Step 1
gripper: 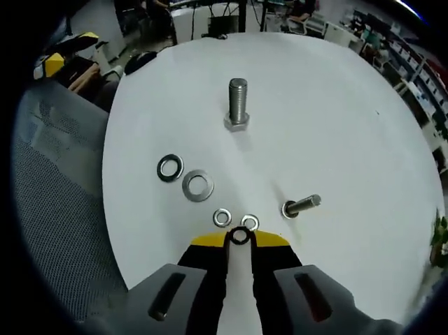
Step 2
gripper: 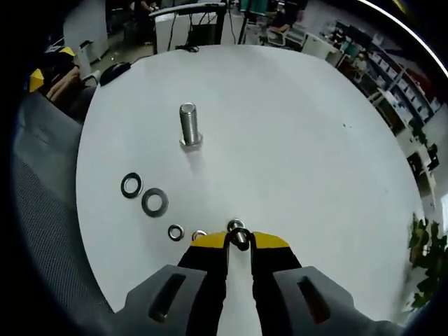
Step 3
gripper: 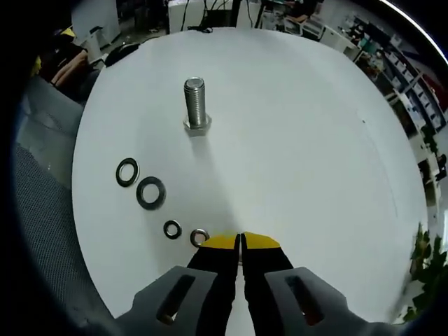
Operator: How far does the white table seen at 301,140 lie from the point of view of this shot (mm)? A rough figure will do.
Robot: It's about 189 millimeters away.
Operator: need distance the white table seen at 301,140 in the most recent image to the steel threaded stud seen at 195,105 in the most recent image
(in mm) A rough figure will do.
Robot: Approximately 144 millimeters.
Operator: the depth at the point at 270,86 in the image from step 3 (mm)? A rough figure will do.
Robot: Maybe 223 millimeters.
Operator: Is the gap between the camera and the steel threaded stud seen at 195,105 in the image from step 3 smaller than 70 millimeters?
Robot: No
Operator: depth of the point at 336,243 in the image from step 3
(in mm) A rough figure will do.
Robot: 144 millimeters from the camera.
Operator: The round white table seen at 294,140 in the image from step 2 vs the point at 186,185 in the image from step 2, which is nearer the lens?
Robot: The point at 186,185 in the image from step 2 is nearer the lens.
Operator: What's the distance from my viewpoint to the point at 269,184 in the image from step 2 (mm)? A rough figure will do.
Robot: The depth is 193 millimeters.
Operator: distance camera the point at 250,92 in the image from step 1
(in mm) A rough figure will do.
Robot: Estimated at 220 millimeters.
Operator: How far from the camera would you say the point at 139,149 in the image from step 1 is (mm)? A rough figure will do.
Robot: Roughly 180 millimeters from the viewpoint.
